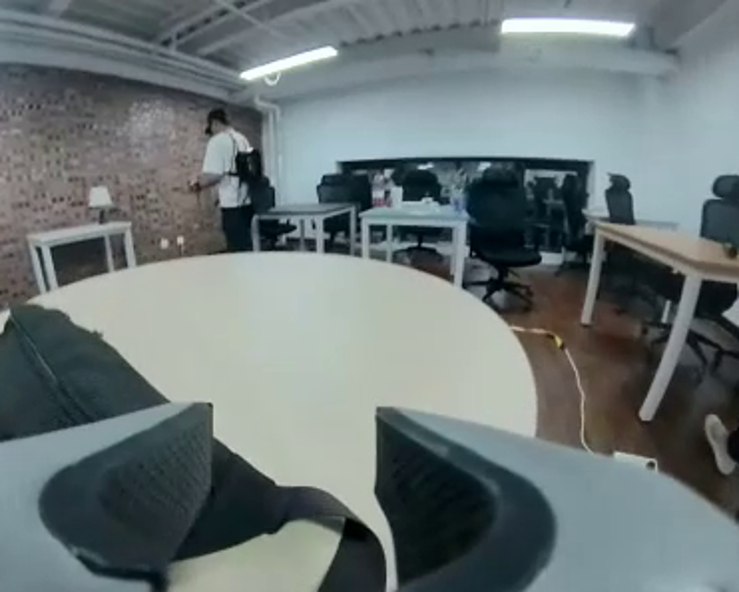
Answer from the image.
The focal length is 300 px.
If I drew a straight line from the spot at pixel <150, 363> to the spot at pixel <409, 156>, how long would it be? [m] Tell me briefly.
Roughly 4.16 meters in a straight line.
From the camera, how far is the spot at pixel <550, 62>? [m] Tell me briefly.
The depth is 2.58 meters.
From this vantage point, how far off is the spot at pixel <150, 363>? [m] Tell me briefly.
Depth: 0.34 meters.
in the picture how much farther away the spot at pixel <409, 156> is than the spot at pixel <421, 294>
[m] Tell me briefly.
Around 3.27 meters deeper.
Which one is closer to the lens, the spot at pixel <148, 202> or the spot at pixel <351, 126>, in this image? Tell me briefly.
I'd say the spot at pixel <148, 202>.
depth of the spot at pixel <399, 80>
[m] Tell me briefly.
The camera is 3.47 meters from the spot at pixel <399, 80>.
